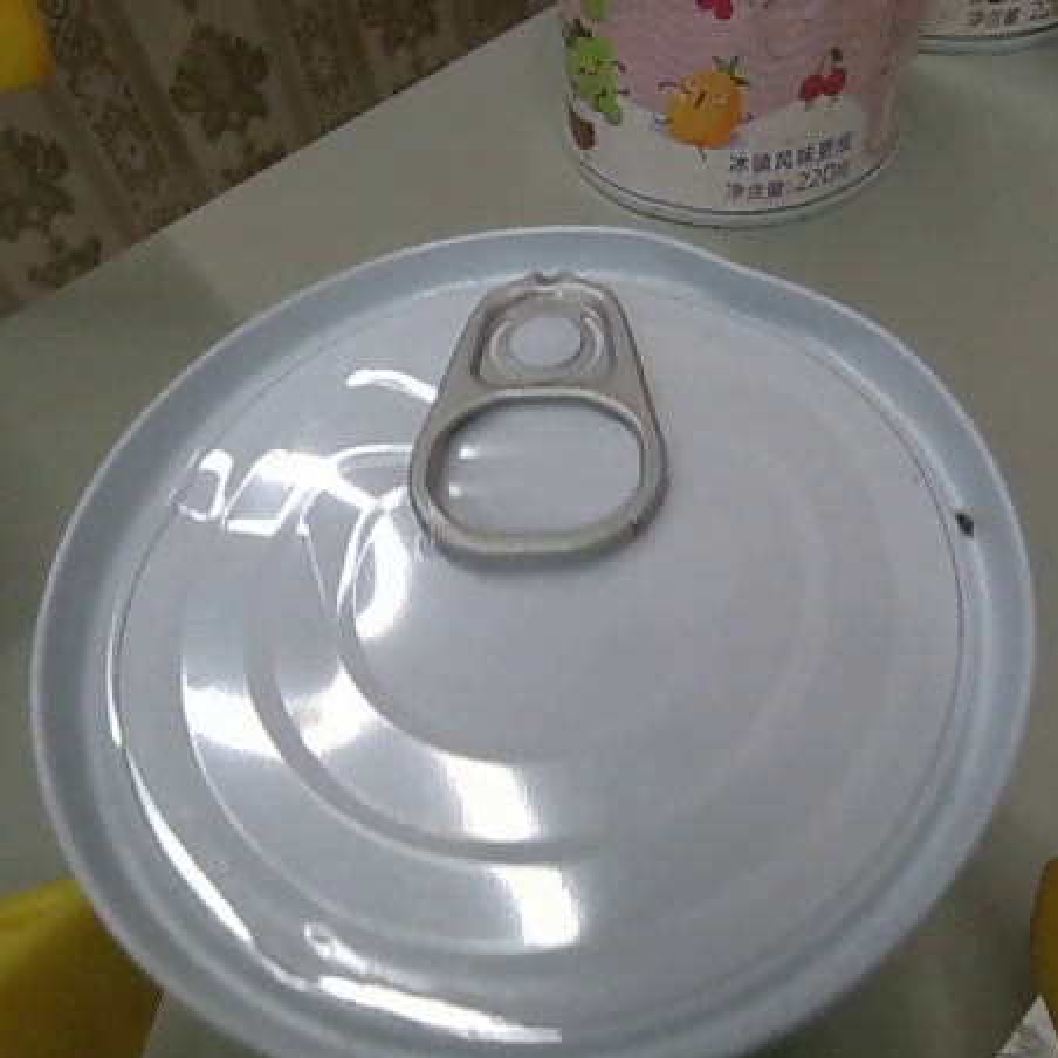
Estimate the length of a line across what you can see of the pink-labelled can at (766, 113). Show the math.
Actual size ≈ 6.5 cm
Endpoints: (567, 113), (897, 113)
Size in pixels = 897 − 567 = 330 px
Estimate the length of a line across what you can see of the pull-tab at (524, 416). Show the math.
Actual size ≈ 2.0 cm
Endpoints: (425, 423), (651, 409)
Size in pixels = √((651 − 425)² + (423 − 409)²) = 226 px
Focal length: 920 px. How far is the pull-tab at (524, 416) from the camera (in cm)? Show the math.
Depth = focal length × actual size ÷ size in pixels = 920 × 2.0 ÷ 226 = 8.1 cm
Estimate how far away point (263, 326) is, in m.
0.089
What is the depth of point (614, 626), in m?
0.072
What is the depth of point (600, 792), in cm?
6.6
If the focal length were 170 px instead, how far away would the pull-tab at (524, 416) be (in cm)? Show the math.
Depth = focal length × actual size ÷ size in pixels = 170 × 2.0 ÷ 226 = 1.5 cm
